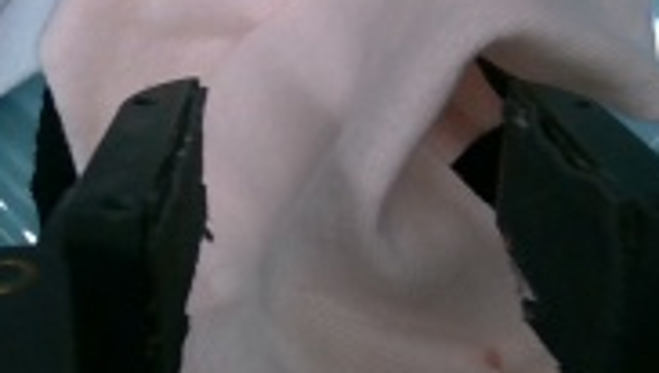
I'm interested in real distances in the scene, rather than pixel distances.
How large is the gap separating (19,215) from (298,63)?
0.081 m

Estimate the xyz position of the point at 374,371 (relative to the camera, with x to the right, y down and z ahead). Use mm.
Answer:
(6, 27, 121)

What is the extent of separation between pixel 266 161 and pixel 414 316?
0.109ft

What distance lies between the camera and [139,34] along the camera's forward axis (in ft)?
0.435

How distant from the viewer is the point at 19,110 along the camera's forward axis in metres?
0.173

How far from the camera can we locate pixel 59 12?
0.128 metres

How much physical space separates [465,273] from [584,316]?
0.038m

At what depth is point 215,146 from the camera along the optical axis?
5.09 inches

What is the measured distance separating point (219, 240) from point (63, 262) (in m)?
0.054

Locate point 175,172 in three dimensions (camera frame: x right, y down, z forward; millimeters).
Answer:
(-16, -2, 82)

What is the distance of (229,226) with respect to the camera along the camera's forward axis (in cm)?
12.2

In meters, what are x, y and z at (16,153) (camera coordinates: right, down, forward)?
(-0.070, -0.007, 0.174)

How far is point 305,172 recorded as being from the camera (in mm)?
128

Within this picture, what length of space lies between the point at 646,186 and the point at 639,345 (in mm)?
14

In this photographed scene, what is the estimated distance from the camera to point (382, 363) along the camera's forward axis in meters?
0.122

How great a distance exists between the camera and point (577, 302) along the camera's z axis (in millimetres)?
81

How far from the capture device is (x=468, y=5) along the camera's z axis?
99 millimetres
